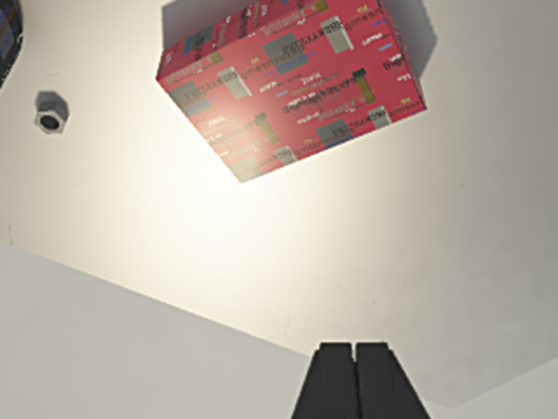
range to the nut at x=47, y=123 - 14.2in
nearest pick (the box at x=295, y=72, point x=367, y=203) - the box at x=295, y=72
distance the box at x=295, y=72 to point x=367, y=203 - 5.2in
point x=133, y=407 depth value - 77.6in
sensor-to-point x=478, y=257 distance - 17.6in
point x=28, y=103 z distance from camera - 14.0in
